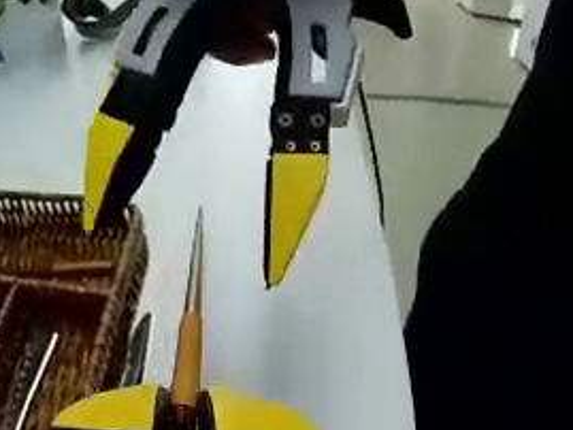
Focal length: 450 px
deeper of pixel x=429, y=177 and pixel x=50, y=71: pixel x=429, y=177
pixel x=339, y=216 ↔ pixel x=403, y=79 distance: 72.0 in
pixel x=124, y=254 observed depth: 12.8 in
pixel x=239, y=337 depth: 13.4 in
